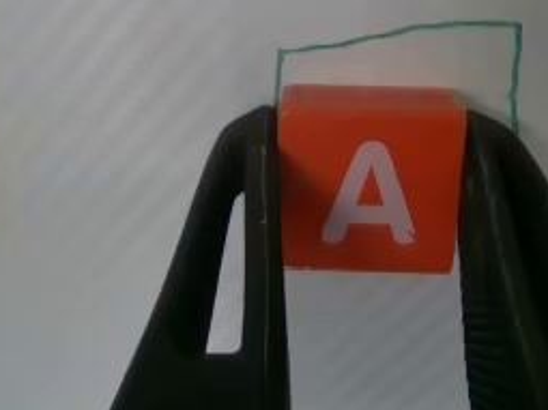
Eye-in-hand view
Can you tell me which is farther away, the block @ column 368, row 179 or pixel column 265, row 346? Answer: block @ column 368, row 179
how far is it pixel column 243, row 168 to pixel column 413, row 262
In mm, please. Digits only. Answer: 32
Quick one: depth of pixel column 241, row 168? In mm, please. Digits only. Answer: 111
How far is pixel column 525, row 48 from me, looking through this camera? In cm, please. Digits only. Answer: 11.5
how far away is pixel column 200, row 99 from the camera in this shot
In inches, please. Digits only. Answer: 4.9
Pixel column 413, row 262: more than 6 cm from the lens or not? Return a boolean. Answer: true
